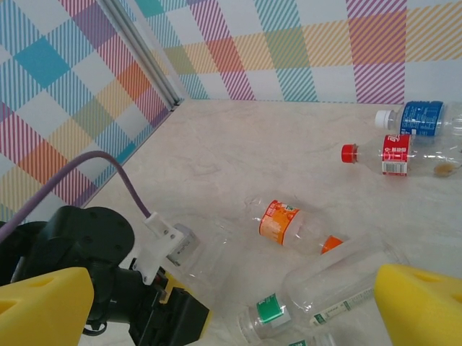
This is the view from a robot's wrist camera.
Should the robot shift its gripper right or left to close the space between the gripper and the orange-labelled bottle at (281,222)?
right
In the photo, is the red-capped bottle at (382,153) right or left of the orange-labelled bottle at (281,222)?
right
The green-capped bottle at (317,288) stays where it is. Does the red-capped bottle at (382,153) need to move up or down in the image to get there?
down
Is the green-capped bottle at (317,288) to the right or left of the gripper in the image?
right
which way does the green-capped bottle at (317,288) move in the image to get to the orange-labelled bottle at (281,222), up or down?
up
